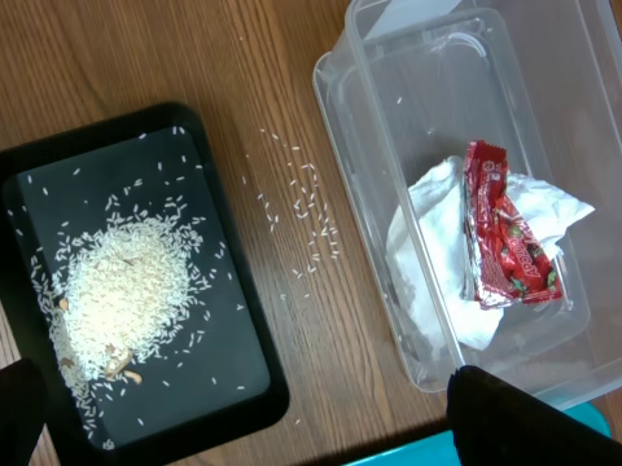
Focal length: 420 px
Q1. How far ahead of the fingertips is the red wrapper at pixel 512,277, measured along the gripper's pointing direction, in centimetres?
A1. 21.2 centimetres.

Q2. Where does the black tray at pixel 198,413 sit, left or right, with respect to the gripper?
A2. Left.

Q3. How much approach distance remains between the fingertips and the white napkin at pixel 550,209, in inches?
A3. 9.7 inches.

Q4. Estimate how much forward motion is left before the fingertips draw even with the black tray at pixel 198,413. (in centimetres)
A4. 19.2 centimetres.

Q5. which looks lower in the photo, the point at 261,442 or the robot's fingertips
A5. The point at 261,442.

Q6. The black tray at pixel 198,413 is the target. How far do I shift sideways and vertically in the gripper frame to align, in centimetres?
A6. 4.5 centimetres left, 23.2 centimetres down.

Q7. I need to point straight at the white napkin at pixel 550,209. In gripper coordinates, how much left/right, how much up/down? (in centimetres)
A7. 24.6 centimetres right, 5.9 centimetres down.

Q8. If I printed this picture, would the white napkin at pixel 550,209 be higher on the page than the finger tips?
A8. Yes.

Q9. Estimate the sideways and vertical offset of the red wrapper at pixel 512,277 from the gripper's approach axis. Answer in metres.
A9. 0.208 metres right, 0.104 metres down.

